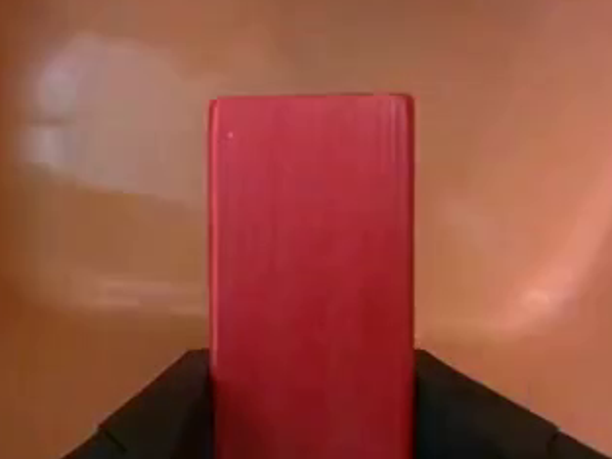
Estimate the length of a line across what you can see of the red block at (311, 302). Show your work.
Physical size ≈ 2.7 cm
Opposite edges: (212, 302), (411, 302)
Size in the image = 411 - 212 = 199 px
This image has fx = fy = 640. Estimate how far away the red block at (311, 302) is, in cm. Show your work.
Distance = focal length · physical size / size in the image = 640 · 2.7 / 199 = 8.7 cm
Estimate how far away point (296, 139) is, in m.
0.085
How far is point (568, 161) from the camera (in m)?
0.243
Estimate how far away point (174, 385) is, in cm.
8.7
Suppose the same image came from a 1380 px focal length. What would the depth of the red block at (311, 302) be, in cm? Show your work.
Distance = focal length · physical size / size in the image = 1380 · 2.7 / 199 = 18.7 cm
